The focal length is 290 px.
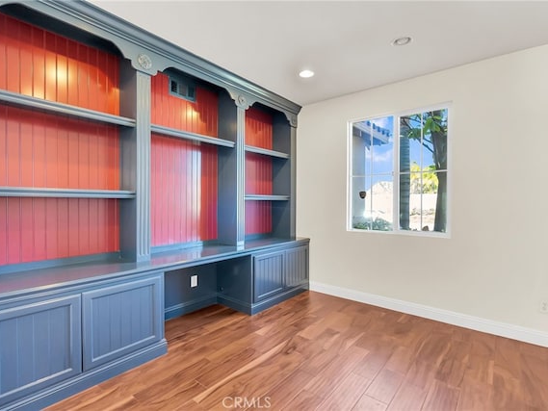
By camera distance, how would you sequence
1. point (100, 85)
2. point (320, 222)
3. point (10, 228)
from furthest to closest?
point (320, 222)
point (100, 85)
point (10, 228)

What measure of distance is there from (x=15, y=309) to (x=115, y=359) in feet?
2.62

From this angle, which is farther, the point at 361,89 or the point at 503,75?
the point at 361,89

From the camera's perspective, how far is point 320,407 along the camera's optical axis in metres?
1.87

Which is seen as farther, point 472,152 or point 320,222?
point 320,222

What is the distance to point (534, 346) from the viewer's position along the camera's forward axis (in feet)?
8.76

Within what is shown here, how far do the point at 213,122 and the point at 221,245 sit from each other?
5.05ft

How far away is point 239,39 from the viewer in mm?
2515

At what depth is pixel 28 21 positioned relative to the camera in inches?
82.0

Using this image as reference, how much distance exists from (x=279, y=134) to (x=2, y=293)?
143 inches

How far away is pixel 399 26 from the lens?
2.34 metres

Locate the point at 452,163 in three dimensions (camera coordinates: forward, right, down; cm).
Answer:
(315, 190, -45)

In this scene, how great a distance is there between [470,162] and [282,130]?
2.42 meters

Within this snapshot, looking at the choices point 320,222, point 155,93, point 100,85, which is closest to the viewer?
point 100,85

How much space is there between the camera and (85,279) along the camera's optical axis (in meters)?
1.94

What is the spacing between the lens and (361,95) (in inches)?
148

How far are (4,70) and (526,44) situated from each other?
425cm

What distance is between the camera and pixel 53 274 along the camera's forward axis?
2.02 meters

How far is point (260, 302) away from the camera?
3.42 m

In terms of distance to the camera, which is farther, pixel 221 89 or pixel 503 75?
pixel 221 89

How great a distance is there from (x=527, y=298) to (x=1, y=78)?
15.4ft

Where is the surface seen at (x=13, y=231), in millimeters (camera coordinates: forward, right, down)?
(2045, -1921, 192)

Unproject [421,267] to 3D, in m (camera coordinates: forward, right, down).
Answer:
(3.34, 1.67, 0.70)
